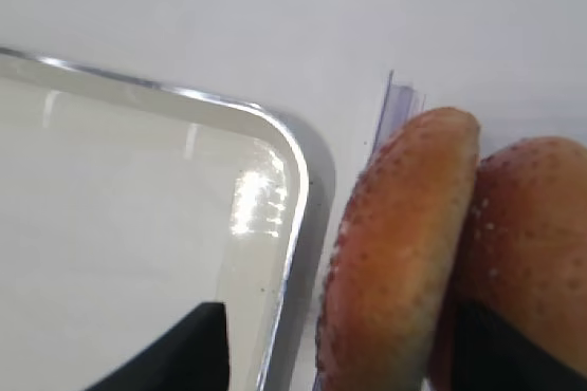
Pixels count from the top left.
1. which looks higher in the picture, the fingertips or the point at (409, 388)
the fingertips
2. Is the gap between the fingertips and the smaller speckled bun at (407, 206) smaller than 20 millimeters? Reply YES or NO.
NO
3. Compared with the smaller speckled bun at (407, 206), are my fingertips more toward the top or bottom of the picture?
bottom
